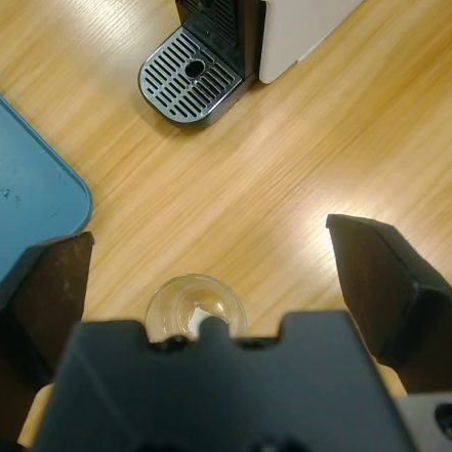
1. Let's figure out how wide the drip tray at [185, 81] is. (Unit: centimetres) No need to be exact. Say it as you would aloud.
eight centimetres
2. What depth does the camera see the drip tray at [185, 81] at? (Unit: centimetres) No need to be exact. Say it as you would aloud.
twenty-eight centimetres
